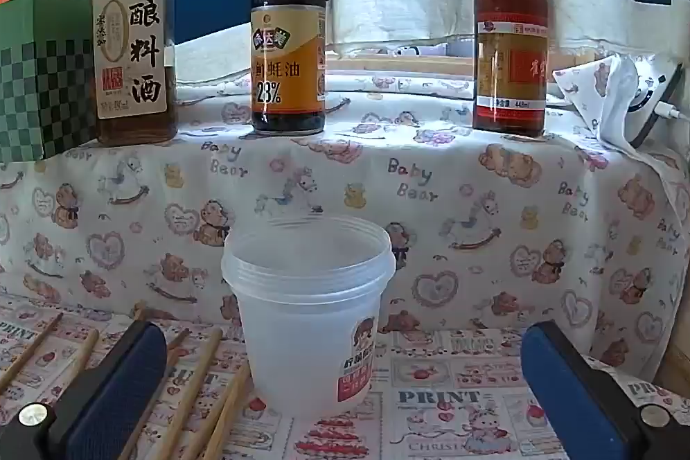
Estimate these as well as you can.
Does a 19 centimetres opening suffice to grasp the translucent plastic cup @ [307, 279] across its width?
yes

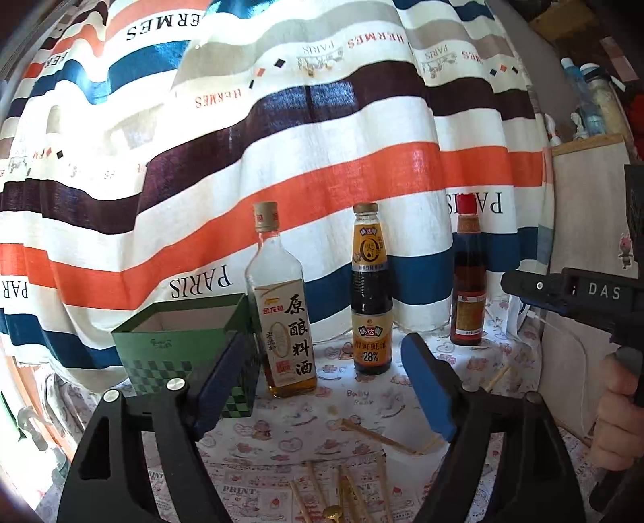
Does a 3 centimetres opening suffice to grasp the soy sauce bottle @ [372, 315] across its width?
no

